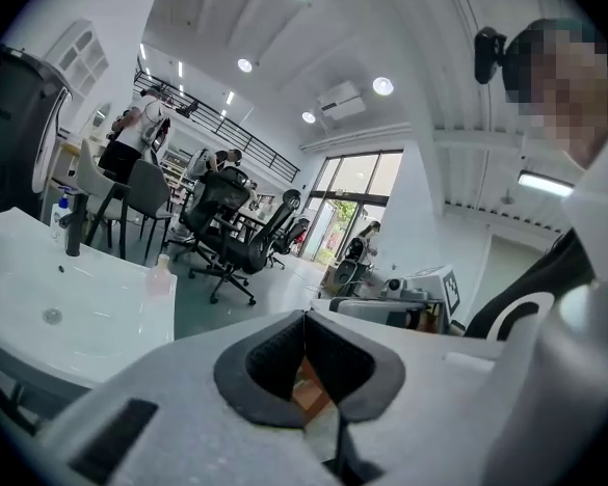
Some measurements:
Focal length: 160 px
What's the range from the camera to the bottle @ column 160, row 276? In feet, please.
1.1

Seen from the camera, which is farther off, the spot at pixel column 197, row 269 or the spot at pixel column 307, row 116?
spot at pixel column 307, row 116

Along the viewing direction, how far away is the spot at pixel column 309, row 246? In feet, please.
18.9

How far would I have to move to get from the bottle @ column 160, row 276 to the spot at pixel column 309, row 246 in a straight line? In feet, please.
17.9

